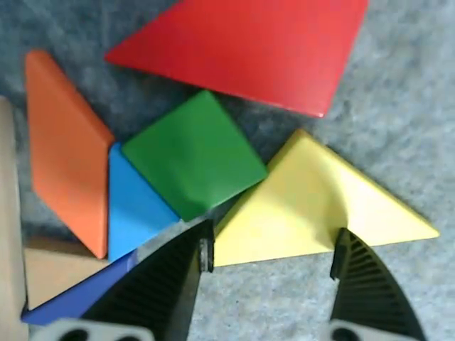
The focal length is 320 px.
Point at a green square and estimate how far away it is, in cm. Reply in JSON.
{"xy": [195, 156], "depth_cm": 11.3}
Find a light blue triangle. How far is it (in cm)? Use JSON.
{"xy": [139, 214], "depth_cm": 12.4}
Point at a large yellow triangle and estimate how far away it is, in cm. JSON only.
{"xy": [313, 195], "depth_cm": 12.5}
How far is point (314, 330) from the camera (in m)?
0.159
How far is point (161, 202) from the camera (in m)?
0.122
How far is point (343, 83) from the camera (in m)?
0.119
